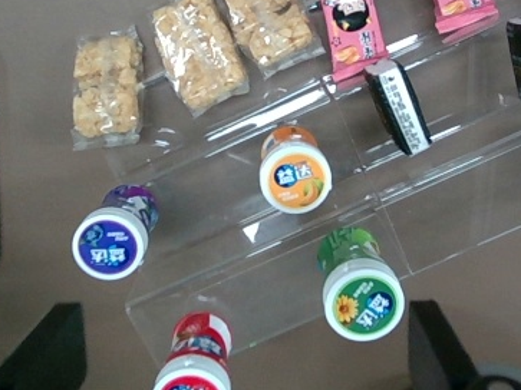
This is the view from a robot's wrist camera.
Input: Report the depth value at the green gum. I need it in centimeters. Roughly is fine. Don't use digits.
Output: Thirty-seven centimetres.
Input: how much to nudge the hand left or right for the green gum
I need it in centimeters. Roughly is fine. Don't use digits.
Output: Right: six centimetres.
